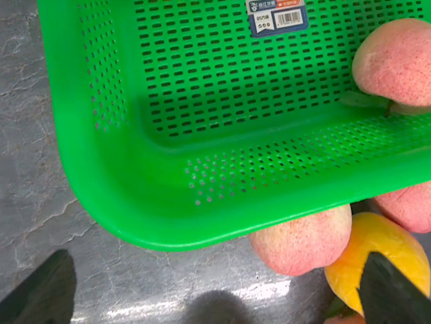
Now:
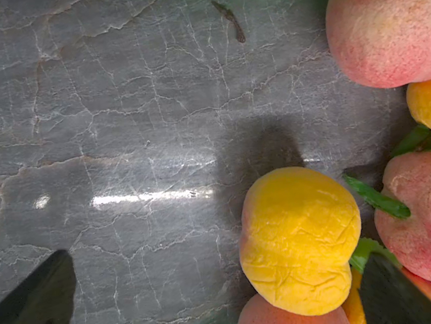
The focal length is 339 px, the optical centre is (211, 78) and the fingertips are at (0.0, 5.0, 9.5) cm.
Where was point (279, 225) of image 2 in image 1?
out of view
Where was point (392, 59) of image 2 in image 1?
[287, 260]
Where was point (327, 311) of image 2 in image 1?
out of view
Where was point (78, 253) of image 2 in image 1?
out of view
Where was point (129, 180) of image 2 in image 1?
out of view
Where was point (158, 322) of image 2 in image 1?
out of view
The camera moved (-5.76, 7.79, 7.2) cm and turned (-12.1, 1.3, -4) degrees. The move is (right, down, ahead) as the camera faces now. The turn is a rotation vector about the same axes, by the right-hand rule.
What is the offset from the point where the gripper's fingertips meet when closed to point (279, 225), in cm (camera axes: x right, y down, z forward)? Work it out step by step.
Match in image 1: out of view, so can't triangulate
Depth: about 18.6 cm
Right of the camera: about 3.7 cm
Down from the camera: about 7.6 cm
Offset = (right, down, depth) - fingertips = (3.7, 7.6, 18.6) - (0.0, 5.0, 9.5) = (3.7, 2.6, 9.1) cm
Between the fingers? no
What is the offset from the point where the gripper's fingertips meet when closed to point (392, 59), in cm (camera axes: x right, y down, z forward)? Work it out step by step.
Match in image 1: (287, 260)
Lens distortion: small
Without the rotation = (287, 260) rotated by (12.1, -1.3, 4) degrees = (264, 180)
Disparity in x = 264 - 392 = -128 px
Pixels from centre = 264 - 211 = 53 px
Depth = (focal length * move right - pixels from centre * move ahead) / disparity = (339 * (-5.76) - 53 * 7.2) / (-128) = (-1952.64 - 381.6) / (-128) = -2334.24 / (-128) = 18.2 cm
Right of the camera = (x - centre x) * depth / focal length = (392 - 211) * 18.2 / 339 = 9.7 cm
Down from the camera = (y - centre y) * depth / focal length = (59 - 78) * 18.2 / 339 = -1.0 cm
Offset = (right, down, depth) - fingertips = (9.7, -1.0, 18.2) - (0.0, 5.0, 9.5) = (9.7, -6.0, 8.7) cm
Between the fingers? no
